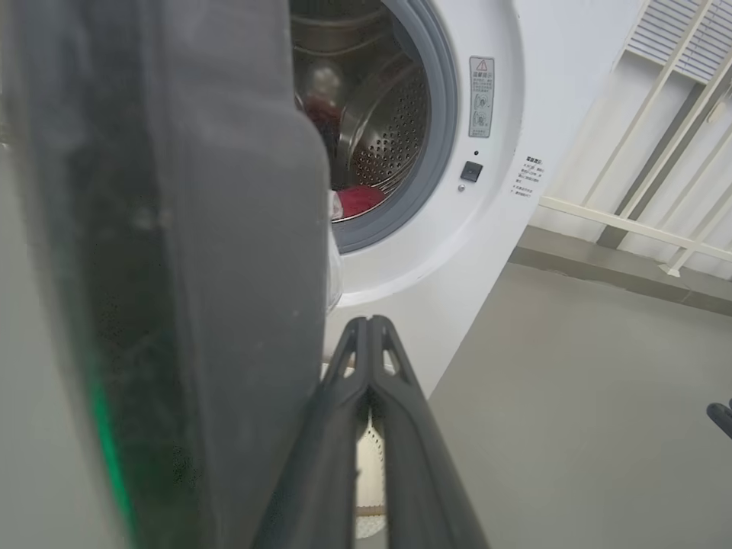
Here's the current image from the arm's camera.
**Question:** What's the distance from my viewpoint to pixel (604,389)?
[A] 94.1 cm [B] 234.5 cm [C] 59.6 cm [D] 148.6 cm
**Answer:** A

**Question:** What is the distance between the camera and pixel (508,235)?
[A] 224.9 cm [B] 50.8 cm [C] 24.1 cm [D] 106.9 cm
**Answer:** B

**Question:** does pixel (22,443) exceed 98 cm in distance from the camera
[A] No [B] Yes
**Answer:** A

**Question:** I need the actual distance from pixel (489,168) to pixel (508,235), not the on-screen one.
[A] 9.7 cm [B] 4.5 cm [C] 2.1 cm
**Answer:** A

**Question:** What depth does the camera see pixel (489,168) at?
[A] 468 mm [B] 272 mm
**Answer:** A

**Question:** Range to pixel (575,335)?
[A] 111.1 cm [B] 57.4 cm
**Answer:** A

